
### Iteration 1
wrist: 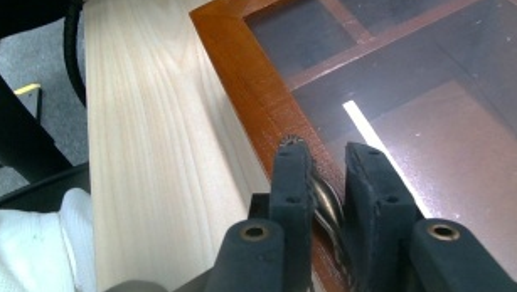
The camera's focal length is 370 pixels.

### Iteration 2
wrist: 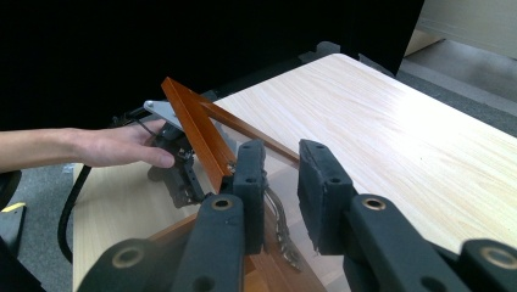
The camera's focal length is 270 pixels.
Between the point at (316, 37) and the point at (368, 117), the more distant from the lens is the point at (316, 37).
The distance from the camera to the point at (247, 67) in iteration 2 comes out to 127.2 cm.
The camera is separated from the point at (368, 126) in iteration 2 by 43.6 cm.
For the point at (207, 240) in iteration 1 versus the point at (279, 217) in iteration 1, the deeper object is the point at (207, 240) in iteration 1.
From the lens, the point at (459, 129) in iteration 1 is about 13.9 cm away.
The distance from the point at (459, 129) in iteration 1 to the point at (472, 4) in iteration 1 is 7.6 cm.
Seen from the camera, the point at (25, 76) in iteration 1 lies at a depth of 158.4 cm.
